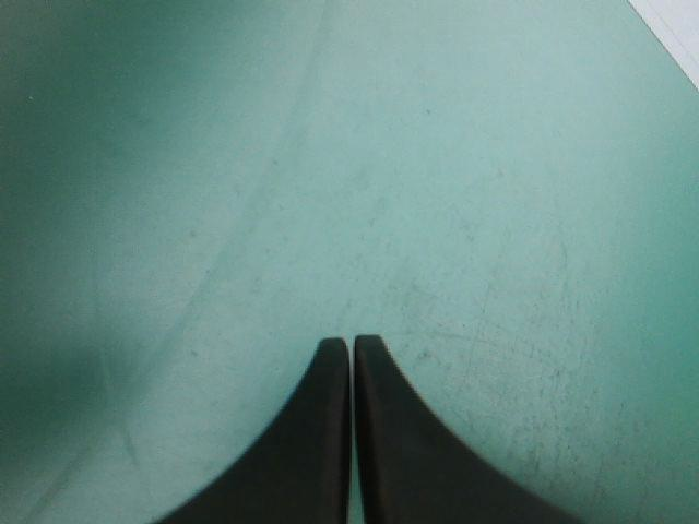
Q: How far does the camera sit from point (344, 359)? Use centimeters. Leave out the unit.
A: 10.4
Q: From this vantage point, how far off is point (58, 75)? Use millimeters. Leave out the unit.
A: 225
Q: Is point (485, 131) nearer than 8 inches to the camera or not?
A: nope
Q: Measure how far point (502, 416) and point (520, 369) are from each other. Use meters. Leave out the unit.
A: 0.034
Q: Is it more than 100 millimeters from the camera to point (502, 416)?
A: yep
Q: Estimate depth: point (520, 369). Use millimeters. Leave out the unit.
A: 354
